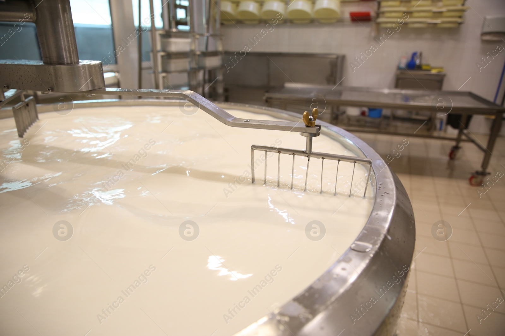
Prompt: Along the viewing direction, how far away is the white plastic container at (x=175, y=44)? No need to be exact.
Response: Roughly 455cm from the viewpoint.

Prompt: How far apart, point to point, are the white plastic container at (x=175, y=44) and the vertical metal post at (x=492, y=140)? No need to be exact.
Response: Best guess: 360cm.

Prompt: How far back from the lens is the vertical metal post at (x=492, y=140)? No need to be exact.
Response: Close to 409cm.

